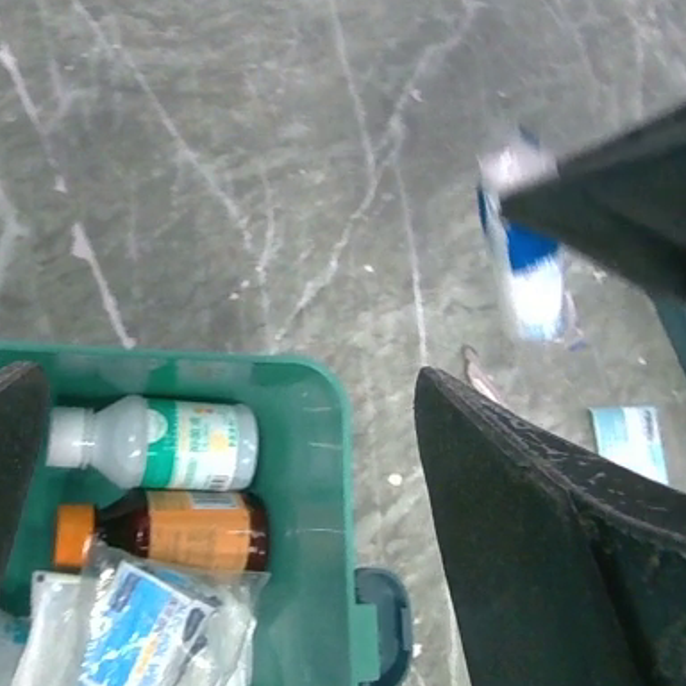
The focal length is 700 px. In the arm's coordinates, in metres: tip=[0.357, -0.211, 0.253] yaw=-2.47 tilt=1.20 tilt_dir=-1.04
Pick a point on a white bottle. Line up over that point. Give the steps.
White bottle: at (140, 442)
Going straight down, the gripper lands at: (125, 459)
Gap right in the image ≈ 0.006 m
Gap up in the image ≈ 0.008 m
Image right, in the arm's axes = (cos(yaw), sin(yaw)) = (cos(-2.47), sin(-2.47)) = (-0.783, -0.622)
Image up, in the arm's axes = (-sin(yaw), cos(yaw)) = (0.622, -0.783)
Move = gap right × image right + gap up × image up = 0.006 × (-0.783, -0.622) + 0.008 × (0.622, -0.783) = (0.000, -0.010) m
Target = tip + move = (0.357, -0.211) + (0.000, -0.010) = (0.357, -0.221) m
Distance to move = √(0.000² + (-0.010)²) = 0.010 m
Lined up already (within 0.02 m)? 0.010 < 0.02, so yes
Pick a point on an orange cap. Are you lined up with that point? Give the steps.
Orange cap: at (75, 518)
Going straight down, the gripper lands at: (125, 459)
Gap right in the image ≈ -0.020 m
Gap up in the image ≈ -0.027 m
Image right, in the arm's axes = (cos(yaw), sin(yaw)) = (cos(-2.47), sin(-2.47)) = (-0.783, -0.622)
Image up, in the arm's axes = (-sin(yaw), cos(yaw)) = (0.622, -0.783)
Move = gap right × image right + gap up × image up = -0.020 × (-0.783, -0.622) + (-0.027) × (0.622, -0.783) = (-0.001, 0.034) m
Target = tip + move = (0.357, -0.211) + (-0.001, 0.034) = (0.356, -0.177) m
Distance to move = √((-0.001)² + 0.034²) = 0.034 m
Lined up (within 0.02 m)? 0.034 ≥ 0.02, so no
